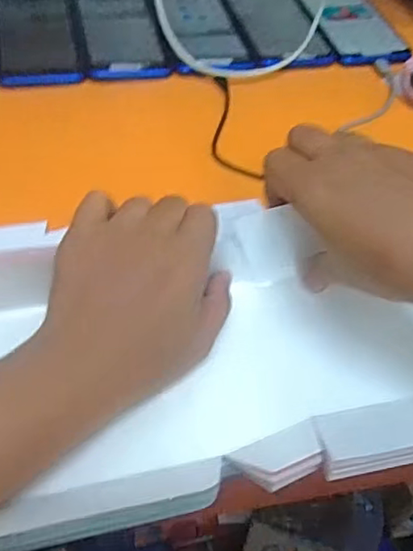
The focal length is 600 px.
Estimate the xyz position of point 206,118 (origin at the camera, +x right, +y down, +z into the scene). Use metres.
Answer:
(0.000, -0.127, 0.487)

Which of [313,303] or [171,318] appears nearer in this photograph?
[171,318]

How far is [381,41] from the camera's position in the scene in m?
0.591

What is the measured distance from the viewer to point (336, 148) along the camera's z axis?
0.948 feet

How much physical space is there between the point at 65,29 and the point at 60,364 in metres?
0.401

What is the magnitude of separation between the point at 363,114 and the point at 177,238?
0.921 feet

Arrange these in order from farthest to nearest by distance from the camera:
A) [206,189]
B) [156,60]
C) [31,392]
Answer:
[156,60], [206,189], [31,392]

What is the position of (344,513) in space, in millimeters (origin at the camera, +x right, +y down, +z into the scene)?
(222, 383, 961)

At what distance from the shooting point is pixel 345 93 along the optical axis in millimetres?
528

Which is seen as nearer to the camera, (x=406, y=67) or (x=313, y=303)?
(x=313, y=303)

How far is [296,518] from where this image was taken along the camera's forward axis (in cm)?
94.8

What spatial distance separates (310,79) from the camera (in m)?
0.540

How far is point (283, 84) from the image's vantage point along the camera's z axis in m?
0.531

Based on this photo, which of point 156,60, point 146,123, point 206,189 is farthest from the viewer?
point 156,60

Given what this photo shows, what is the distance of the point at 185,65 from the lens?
529 millimetres

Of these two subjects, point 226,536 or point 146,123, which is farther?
point 226,536

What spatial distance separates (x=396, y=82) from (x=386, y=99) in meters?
0.023

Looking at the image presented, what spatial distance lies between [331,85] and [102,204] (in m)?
0.311

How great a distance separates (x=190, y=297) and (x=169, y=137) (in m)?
0.216

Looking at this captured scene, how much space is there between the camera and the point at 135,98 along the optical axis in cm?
50.8

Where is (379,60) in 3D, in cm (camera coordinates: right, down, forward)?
(16.0, -19.8, 55.8)

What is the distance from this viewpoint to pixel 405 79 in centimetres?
53.4
